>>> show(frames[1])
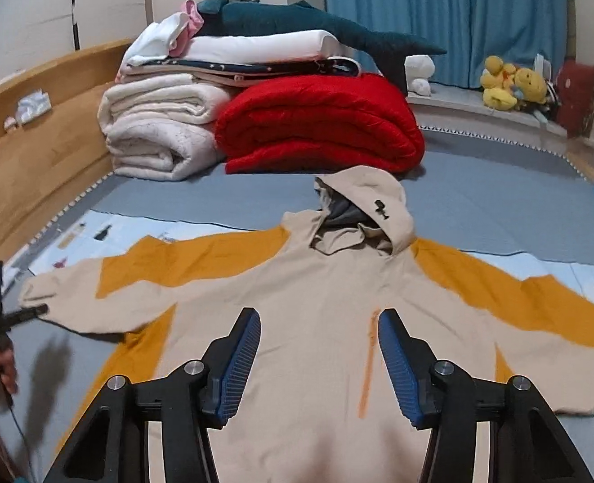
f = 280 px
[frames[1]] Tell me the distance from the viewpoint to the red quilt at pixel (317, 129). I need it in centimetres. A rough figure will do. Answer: about 66 cm
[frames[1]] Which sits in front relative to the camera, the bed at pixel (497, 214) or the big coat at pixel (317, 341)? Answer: the big coat
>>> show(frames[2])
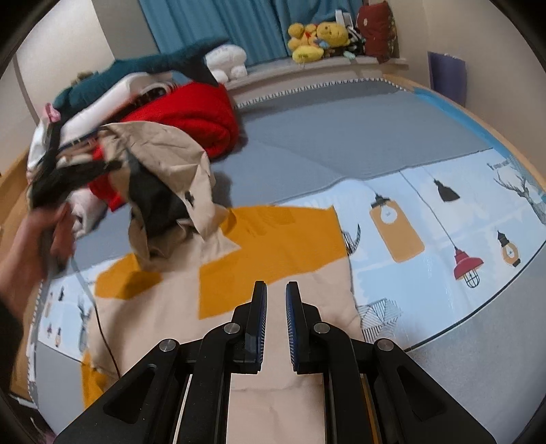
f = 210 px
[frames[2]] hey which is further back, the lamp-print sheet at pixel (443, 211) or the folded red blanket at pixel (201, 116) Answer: the folded red blanket
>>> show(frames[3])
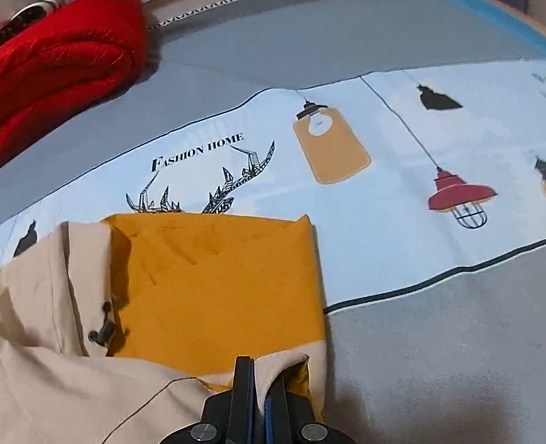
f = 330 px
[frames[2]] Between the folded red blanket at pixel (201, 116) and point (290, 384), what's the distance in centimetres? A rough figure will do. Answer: about 62 cm
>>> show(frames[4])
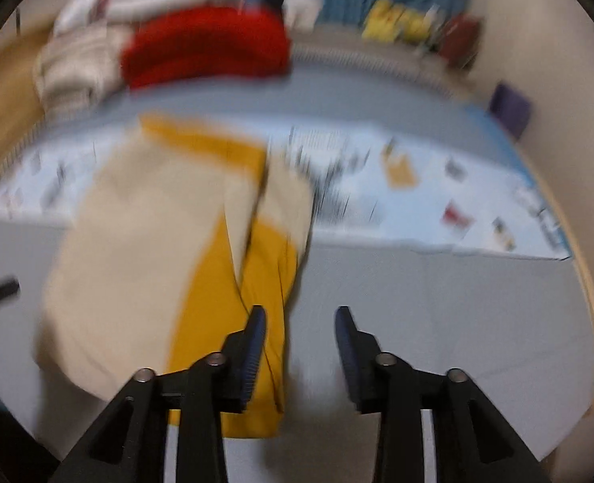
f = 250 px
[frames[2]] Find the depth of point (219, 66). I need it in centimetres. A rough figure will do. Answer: about 78 cm
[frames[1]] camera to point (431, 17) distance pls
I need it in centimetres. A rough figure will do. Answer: about 112 cm
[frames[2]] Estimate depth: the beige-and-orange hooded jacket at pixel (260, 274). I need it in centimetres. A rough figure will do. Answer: about 30 cm
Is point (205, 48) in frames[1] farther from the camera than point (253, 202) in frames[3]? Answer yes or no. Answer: yes
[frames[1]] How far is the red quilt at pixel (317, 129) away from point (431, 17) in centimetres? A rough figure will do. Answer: about 139 cm
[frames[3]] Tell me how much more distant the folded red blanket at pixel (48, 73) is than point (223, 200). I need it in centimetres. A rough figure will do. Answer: about 20 cm
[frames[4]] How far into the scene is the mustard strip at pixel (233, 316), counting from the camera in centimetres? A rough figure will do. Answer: about 20 cm
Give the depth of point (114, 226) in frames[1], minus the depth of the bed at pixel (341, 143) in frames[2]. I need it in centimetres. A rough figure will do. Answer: 17 cm
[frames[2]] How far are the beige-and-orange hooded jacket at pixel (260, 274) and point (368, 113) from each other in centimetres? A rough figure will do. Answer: about 63 cm
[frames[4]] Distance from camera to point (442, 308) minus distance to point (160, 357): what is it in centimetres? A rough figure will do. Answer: about 12 cm
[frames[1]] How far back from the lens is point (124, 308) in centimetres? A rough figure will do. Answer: about 38 cm
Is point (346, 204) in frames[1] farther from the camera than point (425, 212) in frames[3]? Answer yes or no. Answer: yes
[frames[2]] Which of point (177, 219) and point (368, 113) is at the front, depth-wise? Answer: point (177, 219)
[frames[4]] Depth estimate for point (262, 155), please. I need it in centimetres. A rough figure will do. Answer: about 30 cm
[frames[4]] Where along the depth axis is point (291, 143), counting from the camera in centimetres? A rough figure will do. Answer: about 46 cm
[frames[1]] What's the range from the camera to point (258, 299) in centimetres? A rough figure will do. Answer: about 40 cm
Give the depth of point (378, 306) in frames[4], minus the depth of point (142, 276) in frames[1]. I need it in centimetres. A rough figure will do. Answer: -16 cm
